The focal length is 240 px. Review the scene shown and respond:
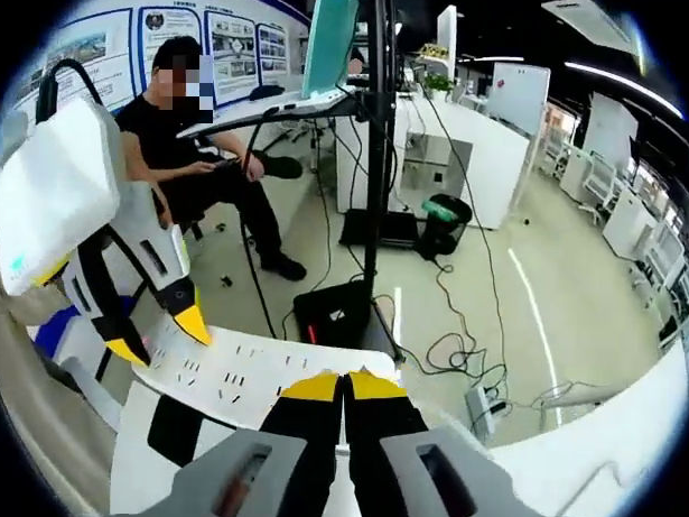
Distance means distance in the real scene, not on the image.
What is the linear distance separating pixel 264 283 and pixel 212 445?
1.179 m

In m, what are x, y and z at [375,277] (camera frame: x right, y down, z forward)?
(0.166, 0.100, 1.240)

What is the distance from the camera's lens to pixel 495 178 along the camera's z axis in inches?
48.68

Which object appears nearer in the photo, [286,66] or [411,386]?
[411,386]

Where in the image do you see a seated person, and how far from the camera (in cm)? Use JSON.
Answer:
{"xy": [165, 139], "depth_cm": 67.8}

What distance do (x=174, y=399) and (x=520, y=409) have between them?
3.843 feet

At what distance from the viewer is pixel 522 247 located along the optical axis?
1.397 meters

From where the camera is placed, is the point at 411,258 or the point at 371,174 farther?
the point at 411,258

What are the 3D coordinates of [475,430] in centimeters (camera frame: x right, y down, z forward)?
(50.8, 65.4, 62.3)

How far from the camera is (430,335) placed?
0.969 m

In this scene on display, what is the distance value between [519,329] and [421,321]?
558 mm

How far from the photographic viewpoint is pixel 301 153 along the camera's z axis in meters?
2.680

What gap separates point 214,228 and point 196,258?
34.1 cm

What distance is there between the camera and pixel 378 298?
1.141m

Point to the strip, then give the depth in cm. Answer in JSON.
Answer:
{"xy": [242, 377], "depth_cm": 14.1}

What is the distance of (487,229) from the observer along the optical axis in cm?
154.1

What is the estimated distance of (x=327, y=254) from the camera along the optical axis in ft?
4.582

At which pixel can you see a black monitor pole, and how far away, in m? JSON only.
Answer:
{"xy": [378, 162], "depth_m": 0.488}

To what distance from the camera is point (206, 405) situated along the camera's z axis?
0.398 feet

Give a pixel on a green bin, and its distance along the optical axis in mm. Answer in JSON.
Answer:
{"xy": [443, 212], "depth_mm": 1121}

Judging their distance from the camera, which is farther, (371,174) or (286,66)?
(286,66)
